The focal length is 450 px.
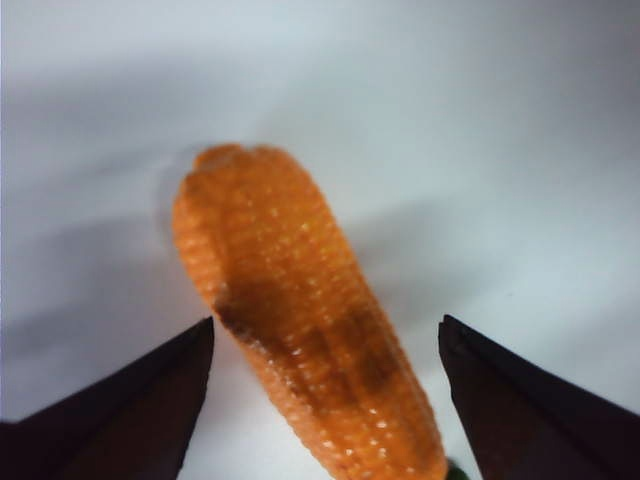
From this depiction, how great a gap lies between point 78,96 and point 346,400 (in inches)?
5.79

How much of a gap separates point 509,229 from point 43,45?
0.662 feet

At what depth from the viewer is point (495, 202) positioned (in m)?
0.20

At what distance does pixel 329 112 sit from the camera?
19.1cm

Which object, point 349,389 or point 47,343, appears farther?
point 47,343

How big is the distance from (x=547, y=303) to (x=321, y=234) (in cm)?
11.7

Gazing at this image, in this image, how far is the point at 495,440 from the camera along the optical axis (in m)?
0.10

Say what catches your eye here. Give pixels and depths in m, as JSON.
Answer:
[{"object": "corn", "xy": [301, 321], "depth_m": 0.132}]

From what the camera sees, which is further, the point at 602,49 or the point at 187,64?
the point at 602,49

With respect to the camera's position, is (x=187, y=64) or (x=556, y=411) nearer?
(x=556, y=411)

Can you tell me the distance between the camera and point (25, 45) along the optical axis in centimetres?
17.1

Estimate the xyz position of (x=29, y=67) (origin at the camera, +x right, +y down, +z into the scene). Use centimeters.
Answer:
(-11.1, -6.5, 17.0)

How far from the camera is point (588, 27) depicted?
0.22 meters

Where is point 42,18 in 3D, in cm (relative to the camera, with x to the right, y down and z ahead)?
(-10.9, -8.5, 17.3)

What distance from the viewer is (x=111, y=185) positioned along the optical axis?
17.1 cm

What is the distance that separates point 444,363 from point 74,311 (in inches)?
5.04

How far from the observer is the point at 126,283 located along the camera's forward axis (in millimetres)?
168

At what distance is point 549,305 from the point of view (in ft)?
0.66
